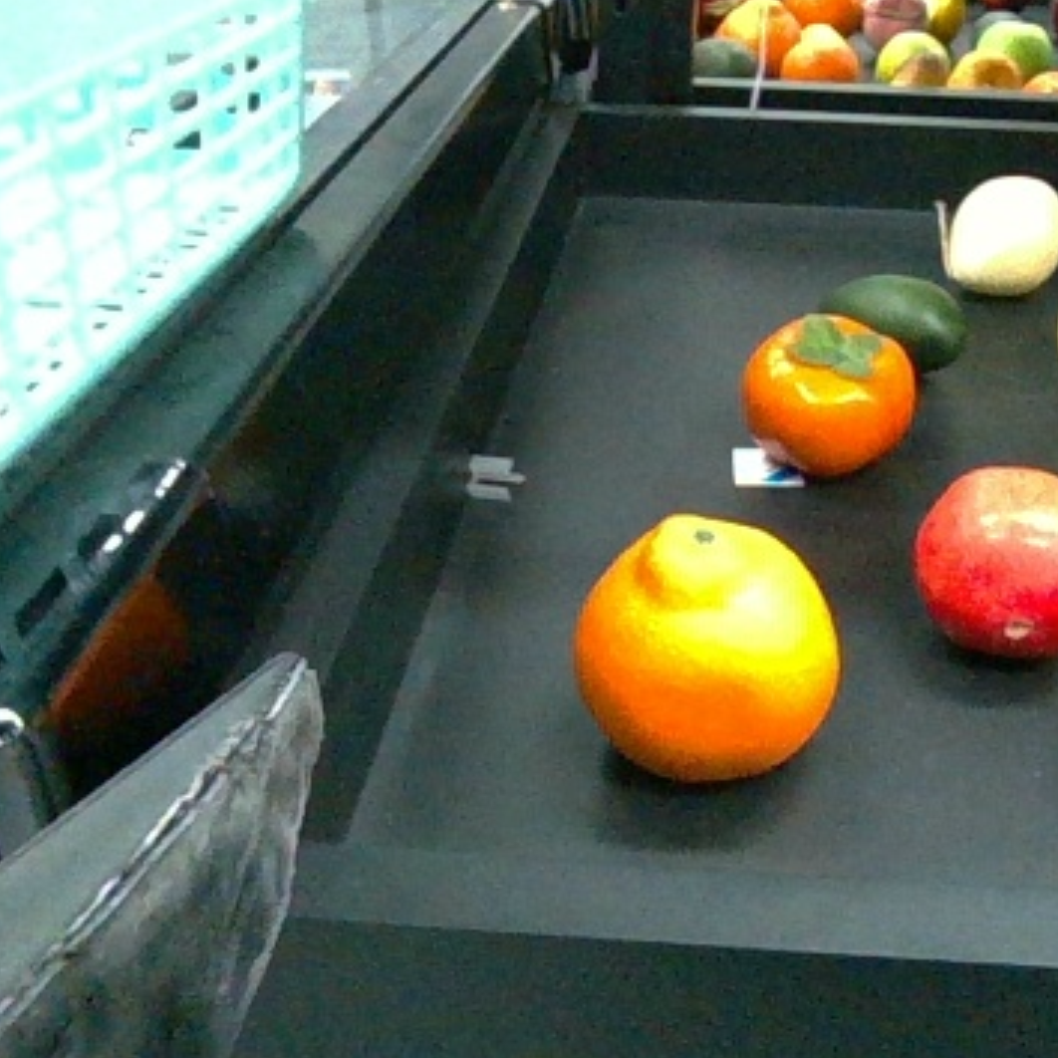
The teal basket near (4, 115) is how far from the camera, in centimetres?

about 27.4 centimetres

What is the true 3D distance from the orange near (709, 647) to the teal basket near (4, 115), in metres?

about 0.253 metres

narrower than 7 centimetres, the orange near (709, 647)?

no

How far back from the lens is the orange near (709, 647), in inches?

about 15.8 inches

